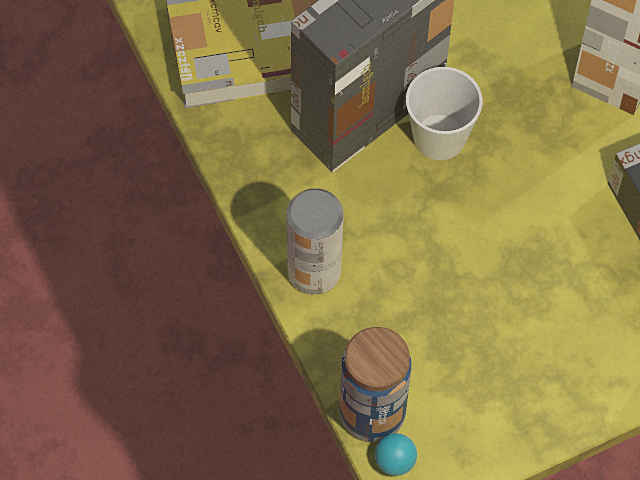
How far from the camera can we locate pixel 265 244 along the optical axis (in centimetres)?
221.9

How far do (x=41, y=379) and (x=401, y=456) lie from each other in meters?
0.965

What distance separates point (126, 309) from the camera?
298.8cm

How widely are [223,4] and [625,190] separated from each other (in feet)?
1.489

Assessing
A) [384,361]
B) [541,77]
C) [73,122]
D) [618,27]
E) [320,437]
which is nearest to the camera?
[384,361]

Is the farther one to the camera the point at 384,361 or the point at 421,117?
the point at 421,117

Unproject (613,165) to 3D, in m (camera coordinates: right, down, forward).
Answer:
(0.289, -0.073, 2.212)

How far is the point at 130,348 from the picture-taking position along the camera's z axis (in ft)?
9.723

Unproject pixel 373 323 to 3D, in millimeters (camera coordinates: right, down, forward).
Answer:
(52, 81, 2184)

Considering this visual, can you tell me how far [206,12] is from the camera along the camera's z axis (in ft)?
7.540

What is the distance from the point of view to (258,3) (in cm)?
230.3

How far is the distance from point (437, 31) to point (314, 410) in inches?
34.41

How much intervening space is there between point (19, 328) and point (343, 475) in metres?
0.475

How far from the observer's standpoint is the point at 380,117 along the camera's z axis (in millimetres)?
2235

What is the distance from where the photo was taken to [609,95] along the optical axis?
7.468 feet

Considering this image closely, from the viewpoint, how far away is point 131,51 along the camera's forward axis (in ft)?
10.362

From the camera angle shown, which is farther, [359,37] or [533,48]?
[533,48]
